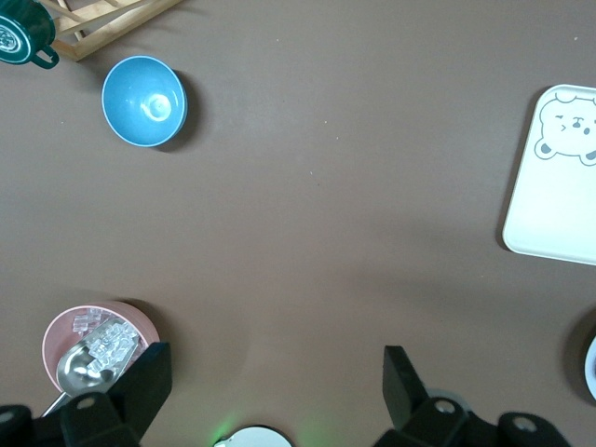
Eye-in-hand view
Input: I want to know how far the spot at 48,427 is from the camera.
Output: 10.1 centimeters
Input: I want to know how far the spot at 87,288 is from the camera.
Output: 68.5 centimeters
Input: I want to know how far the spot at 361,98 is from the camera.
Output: 58.1 centimeters
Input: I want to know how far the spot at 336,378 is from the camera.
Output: 67.6 centimeters
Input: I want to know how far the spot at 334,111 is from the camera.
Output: 58.8 centimeters
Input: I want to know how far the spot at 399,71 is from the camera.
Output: 56.8 centimeters
